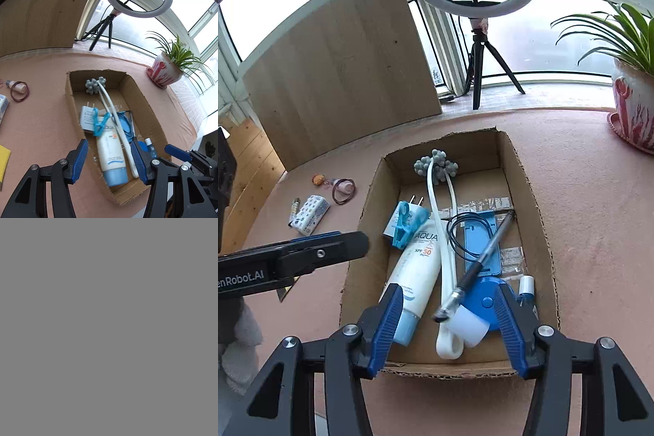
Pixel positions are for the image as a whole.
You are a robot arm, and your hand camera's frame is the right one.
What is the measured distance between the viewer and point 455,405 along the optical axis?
139 millimetres

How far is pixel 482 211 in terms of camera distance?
0.244 m

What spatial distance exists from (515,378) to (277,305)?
0.366 metres

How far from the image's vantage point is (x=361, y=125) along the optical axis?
0.506 meters

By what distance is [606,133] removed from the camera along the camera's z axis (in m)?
0.285

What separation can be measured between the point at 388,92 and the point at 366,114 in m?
0.085

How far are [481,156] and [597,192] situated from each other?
16.6cm

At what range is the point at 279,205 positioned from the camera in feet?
1.572

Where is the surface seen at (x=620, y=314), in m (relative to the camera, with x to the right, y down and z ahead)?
(0.178, 0.091, 0.135)

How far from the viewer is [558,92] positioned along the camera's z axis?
423 millimetres

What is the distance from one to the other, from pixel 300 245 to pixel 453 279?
0.131m

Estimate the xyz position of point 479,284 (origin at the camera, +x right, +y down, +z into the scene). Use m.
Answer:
(0.038, 0.059, 0.182)

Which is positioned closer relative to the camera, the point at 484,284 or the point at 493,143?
the point at 484,284

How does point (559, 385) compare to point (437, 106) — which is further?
point (437, 106)

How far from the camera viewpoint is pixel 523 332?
6.9cm

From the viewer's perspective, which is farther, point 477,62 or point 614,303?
point 477,62

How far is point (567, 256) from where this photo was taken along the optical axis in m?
0.193
